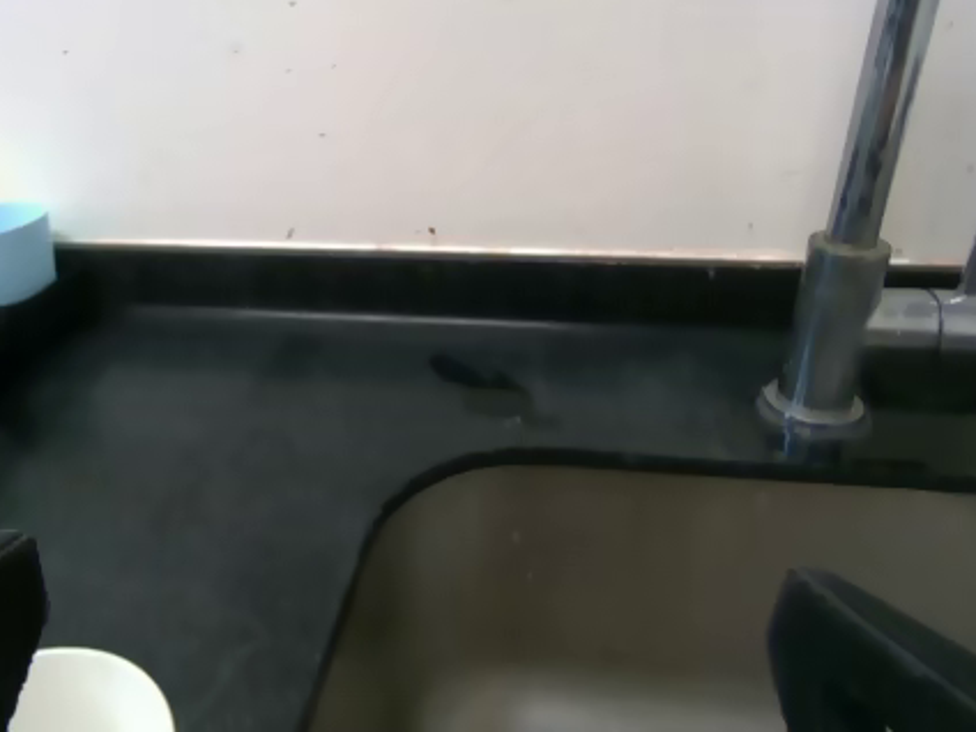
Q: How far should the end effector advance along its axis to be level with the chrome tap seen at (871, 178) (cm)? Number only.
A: 27.6
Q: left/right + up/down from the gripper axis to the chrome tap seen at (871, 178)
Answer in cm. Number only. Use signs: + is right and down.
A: 21.2, 2.9
